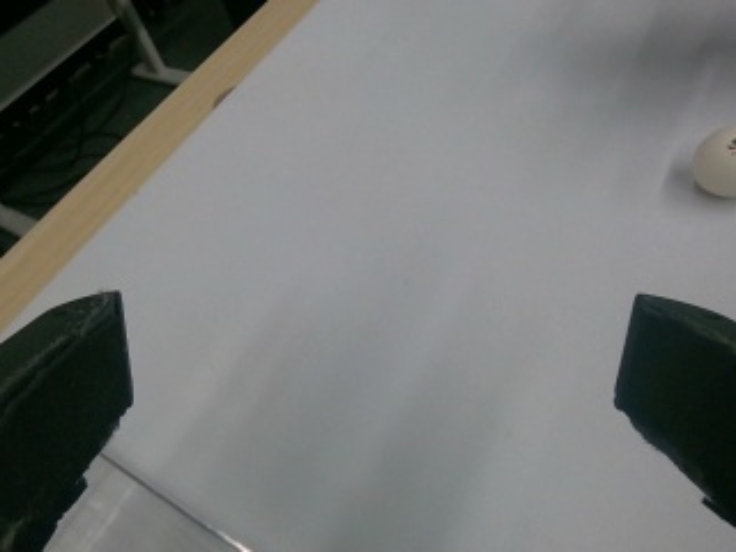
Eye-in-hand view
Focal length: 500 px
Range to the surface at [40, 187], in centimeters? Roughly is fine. 151
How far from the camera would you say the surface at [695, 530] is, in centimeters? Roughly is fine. 22
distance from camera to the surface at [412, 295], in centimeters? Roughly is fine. 30
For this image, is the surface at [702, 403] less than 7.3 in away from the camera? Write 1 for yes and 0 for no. 1
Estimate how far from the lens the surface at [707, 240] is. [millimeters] 296
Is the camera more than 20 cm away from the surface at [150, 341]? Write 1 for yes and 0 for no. 1
